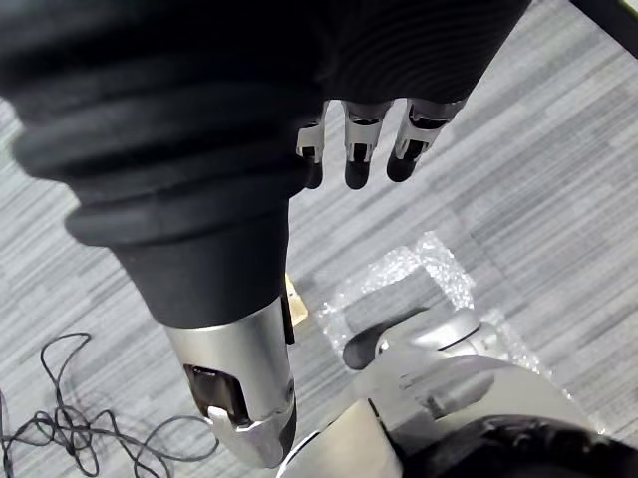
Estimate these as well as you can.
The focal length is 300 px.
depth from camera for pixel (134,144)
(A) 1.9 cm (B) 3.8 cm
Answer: (B)
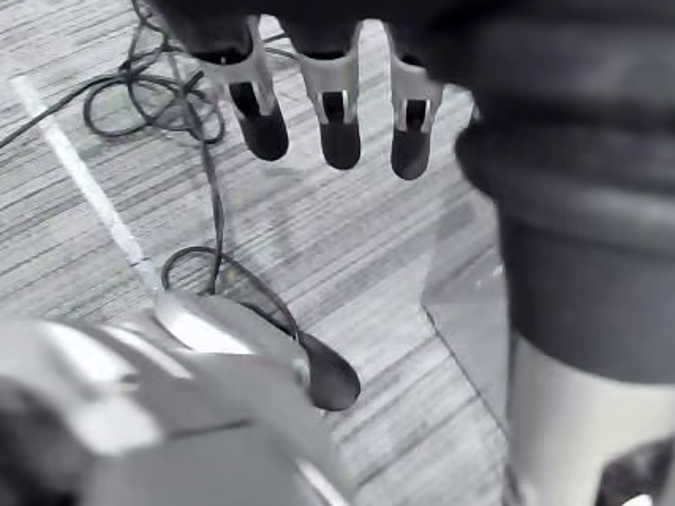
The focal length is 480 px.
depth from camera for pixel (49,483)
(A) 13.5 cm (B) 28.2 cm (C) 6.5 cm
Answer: (A)
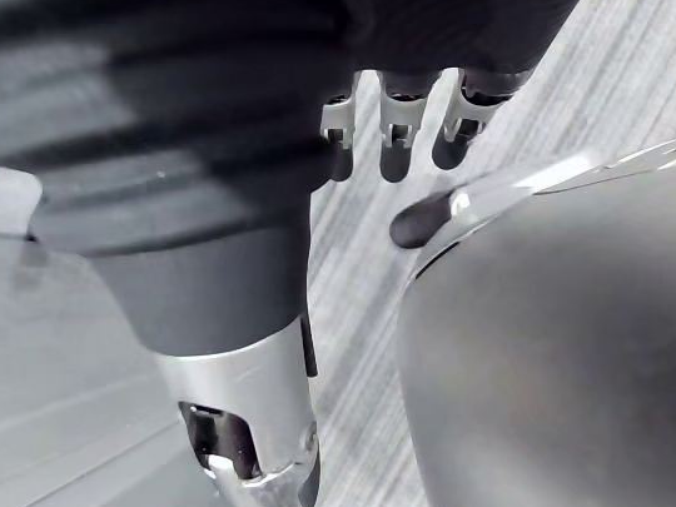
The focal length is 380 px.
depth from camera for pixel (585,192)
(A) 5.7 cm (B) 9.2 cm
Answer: (B)
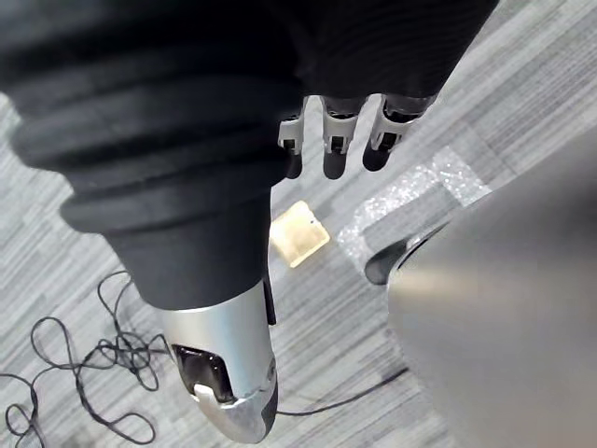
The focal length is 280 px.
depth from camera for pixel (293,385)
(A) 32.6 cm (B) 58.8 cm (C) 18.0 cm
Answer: (B)
